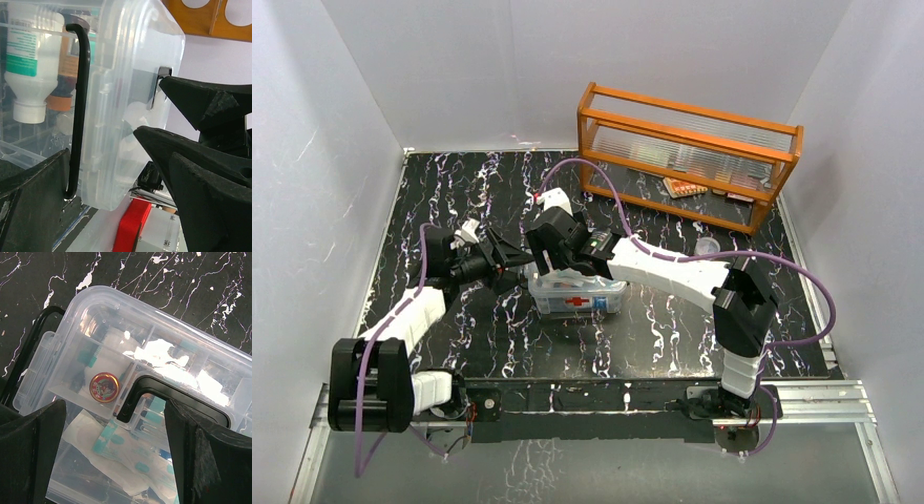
### gripper has to go left to reach the dark latch bar at (79, 110)? Reply YES or NO.
YES

### How far forward must the end effector still travel before its fingertips draw level with the green label at (28, 58) (inches)? A rough figure will do.
About 3 inches along the axis.

### Is the green label at (28, 58) located at the right of the gripper, in this picture? Reply YES or NO.
NO

